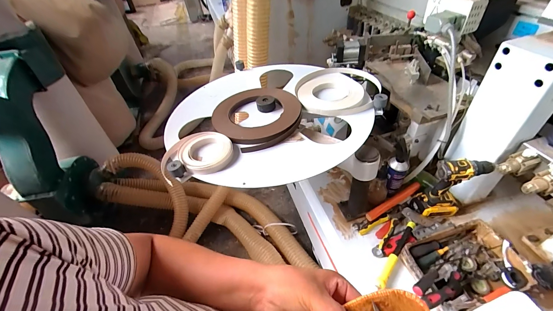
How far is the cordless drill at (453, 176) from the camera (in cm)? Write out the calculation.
Endpoints: (408, 207), (495, 165)
Actual span ≈ 32.3 cm
Span in pixels = √((495 − 408)² + (207 − 165)²) = 97 px
Focal length ≈ 250 px
Distance from the camera = focal length × actual span ÷ span in pixels = 250 × 32.3 ÷ 97 = 83.2 cm
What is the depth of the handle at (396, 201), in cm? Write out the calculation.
Endpoints: (366, 219), (420, 184)
Actual span ≈ 23.8 cm
Span in pixels = √((420 − 366)² + (219 − 184)²) = 64 px
Distance from the camera = focal length × actual span ÷ span in pixels = 250 × 23.8 ÷ 64 = 93.0 cm
